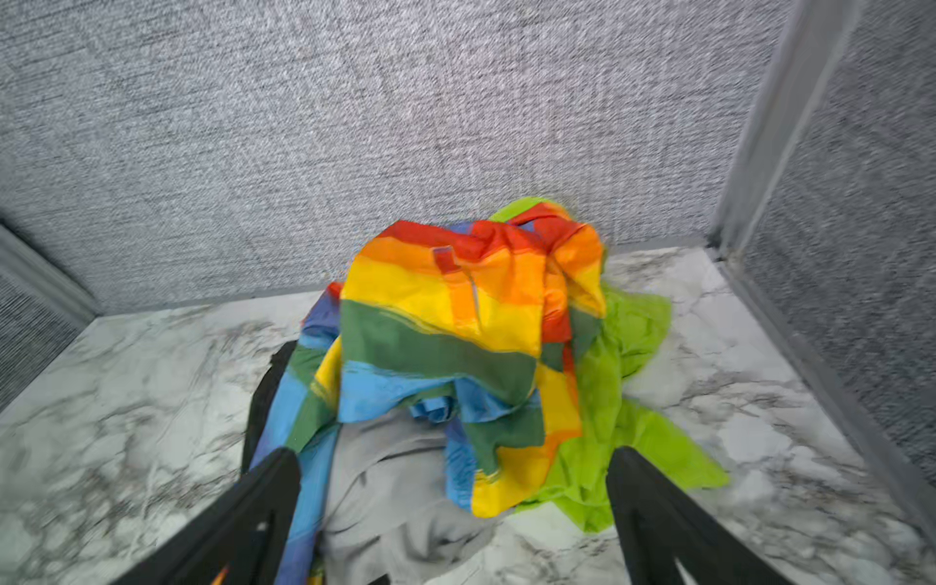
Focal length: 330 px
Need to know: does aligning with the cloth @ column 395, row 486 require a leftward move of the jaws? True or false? True.
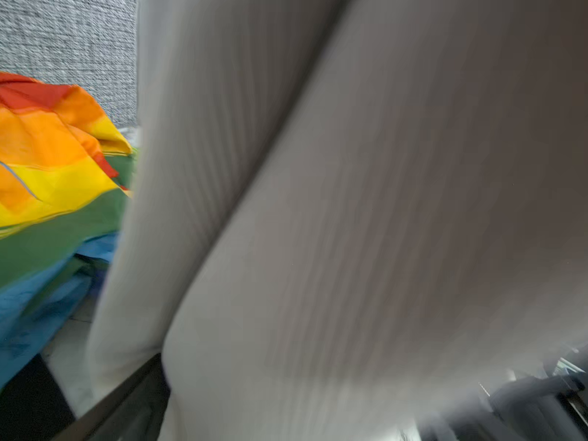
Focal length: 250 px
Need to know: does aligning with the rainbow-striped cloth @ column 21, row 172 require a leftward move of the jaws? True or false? True.
